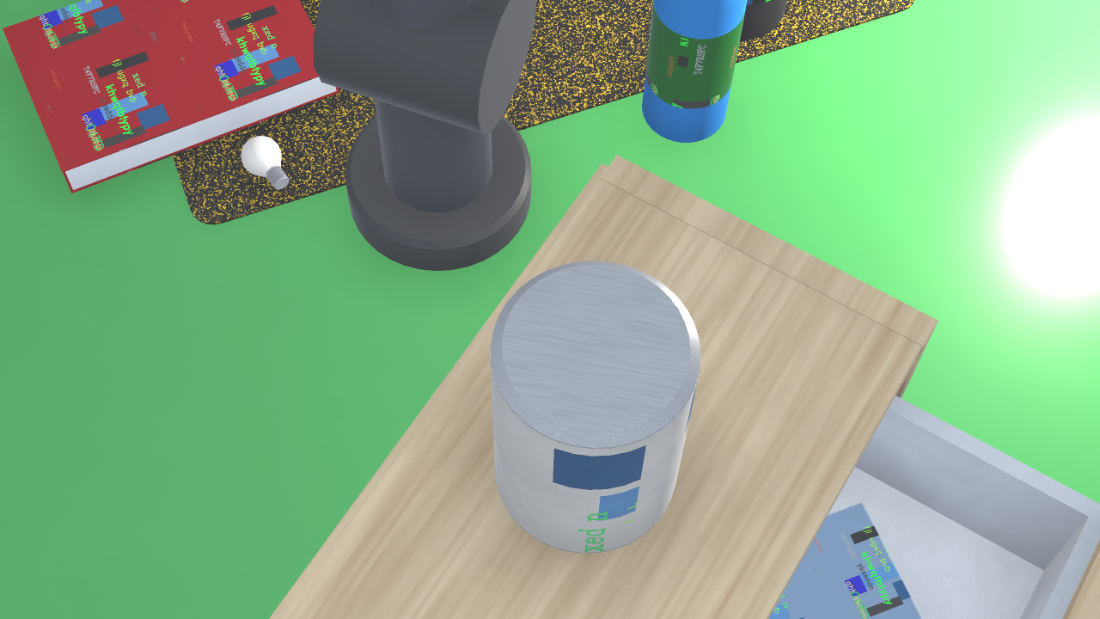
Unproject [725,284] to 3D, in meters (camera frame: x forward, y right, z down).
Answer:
(0.697, 0.077, -0.011)

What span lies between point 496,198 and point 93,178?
0.280 meters

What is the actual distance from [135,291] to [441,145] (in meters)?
0.239

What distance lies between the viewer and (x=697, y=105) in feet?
3.555

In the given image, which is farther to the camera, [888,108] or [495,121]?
[888,108]

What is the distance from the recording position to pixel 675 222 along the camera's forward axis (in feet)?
2.337

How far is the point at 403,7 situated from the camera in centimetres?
88.6

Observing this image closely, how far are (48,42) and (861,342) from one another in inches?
26.99

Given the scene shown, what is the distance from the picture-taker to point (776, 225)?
1092 millimetres

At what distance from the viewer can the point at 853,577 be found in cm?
70.8

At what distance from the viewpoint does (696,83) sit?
1062 millimetres

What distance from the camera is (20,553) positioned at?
970 mm

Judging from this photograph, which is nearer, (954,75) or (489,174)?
(489,174)

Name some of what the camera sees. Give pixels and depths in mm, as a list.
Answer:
- can [591,403]: 546 mm

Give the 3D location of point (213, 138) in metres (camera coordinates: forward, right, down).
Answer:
(1.116, -0.235, -0.119)

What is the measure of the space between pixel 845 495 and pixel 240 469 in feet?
1.354

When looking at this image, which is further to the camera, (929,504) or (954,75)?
(954,75)

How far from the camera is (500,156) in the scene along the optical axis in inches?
42.18
